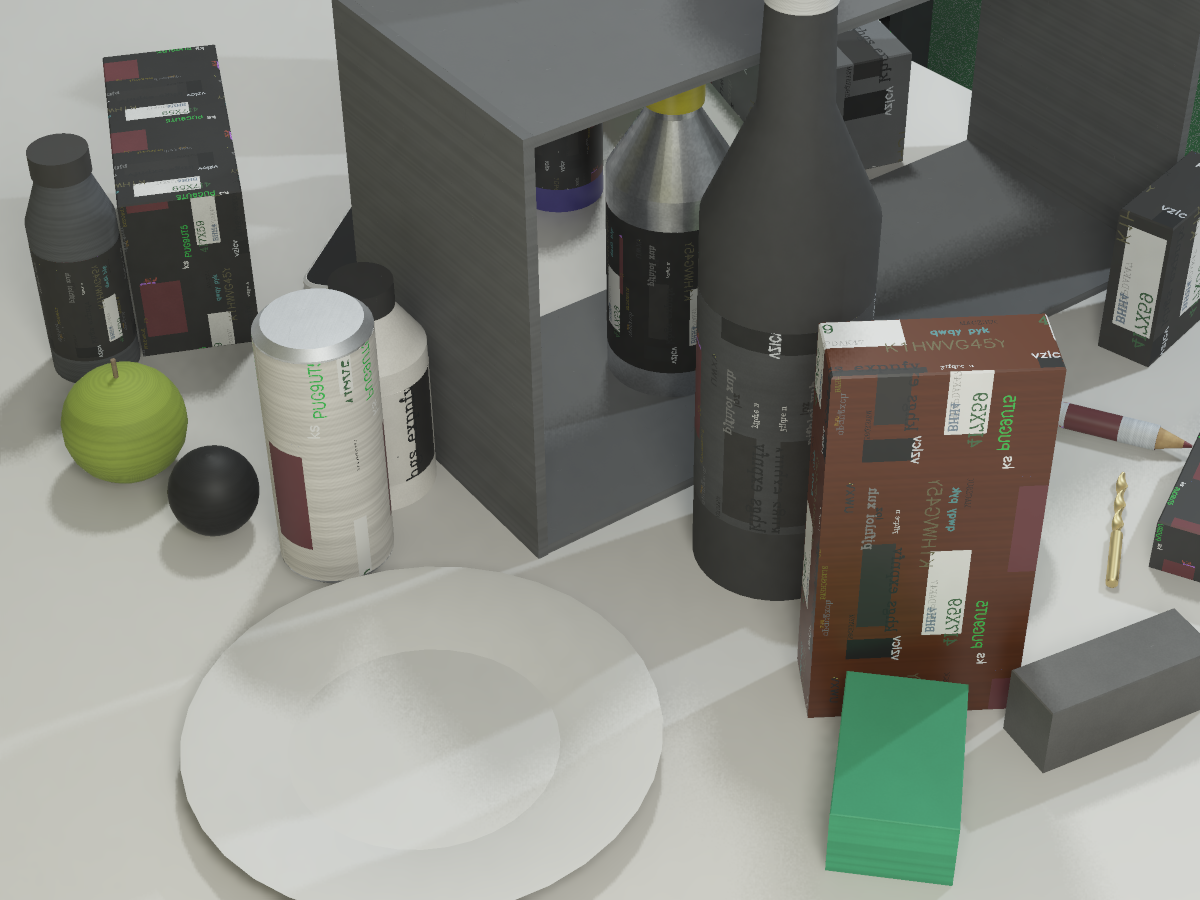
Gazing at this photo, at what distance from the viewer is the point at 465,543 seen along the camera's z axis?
1.038 metres

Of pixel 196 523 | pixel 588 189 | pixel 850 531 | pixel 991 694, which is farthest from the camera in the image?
pixel 588 189

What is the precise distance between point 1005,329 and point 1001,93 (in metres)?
0.446

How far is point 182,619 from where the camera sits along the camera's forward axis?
1.000 meters

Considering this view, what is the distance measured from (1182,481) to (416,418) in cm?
35.8

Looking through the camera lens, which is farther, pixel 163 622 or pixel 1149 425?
pixel 1149 425

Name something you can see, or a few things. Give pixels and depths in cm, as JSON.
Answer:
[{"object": "plate", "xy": [421, 739], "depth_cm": 93.5}, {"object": "block", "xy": [1105, 690], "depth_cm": 90.9}]

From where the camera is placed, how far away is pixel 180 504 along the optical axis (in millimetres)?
1020

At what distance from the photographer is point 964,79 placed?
9.395ft

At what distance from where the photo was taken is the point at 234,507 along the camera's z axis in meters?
1.021

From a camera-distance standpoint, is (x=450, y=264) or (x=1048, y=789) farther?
(x=450, y=264)

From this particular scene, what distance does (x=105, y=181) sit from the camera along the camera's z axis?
1289 mm

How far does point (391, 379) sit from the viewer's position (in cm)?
101.0

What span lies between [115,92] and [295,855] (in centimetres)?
48.8

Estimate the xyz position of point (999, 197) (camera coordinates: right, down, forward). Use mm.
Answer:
(227, -144, 1256)

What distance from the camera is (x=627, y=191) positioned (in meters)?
1.049

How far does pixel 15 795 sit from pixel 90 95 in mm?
582

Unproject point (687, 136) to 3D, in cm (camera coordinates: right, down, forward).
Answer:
(4.1, -14.8, 103.8)
